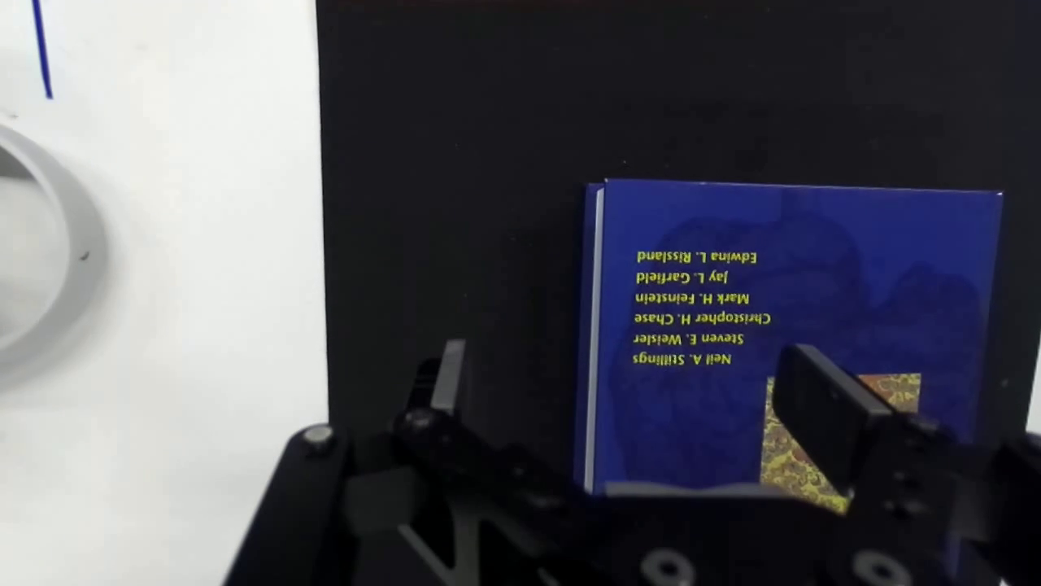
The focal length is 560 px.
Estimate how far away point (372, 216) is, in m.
0.243
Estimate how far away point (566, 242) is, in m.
0.256
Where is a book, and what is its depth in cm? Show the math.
Pixel: (735, 269)
Edge pixels: (579, 338), (982, 352)
Span in the image = √((982 − 579)² + (352 − 338)²) = 403 px
Physical span ≈ 17.9 cm
Distance = focal length × physical span / span in the image = 560 × 17.9 / 403 = 24.9 cm
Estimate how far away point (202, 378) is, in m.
0.243
